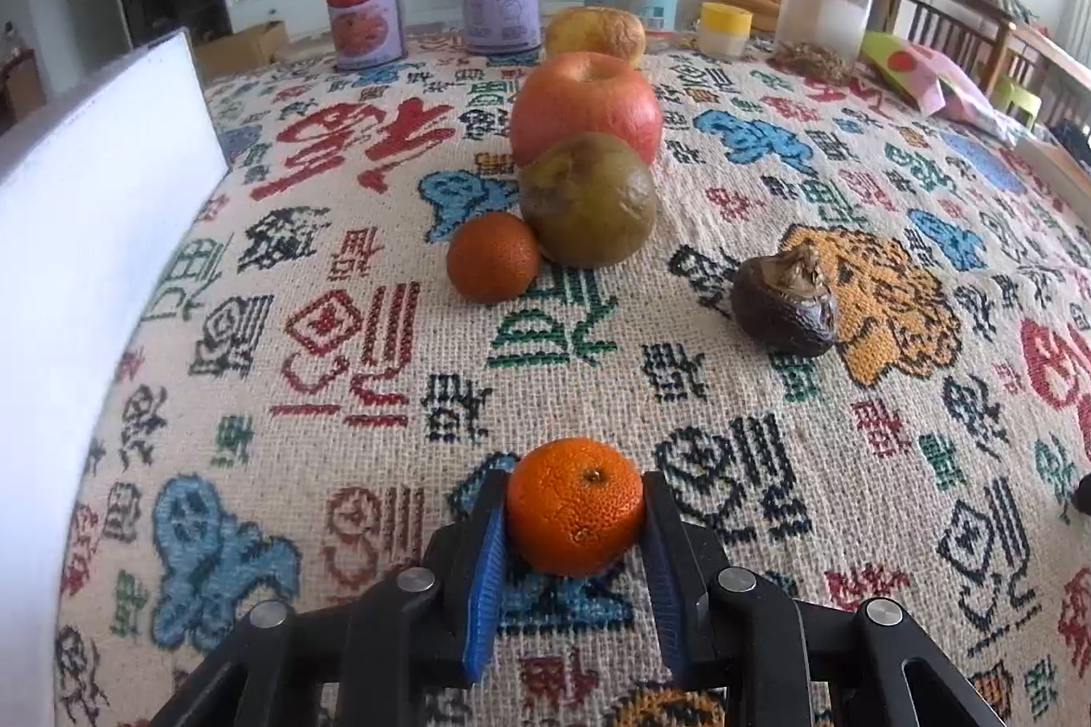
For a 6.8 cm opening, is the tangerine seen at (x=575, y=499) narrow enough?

Yes

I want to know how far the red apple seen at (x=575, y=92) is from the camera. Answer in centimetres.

That's 18.0 cm.

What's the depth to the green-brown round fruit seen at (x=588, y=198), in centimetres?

15.5 cm.

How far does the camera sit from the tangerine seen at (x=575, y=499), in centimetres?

10.2 cm from the camera.

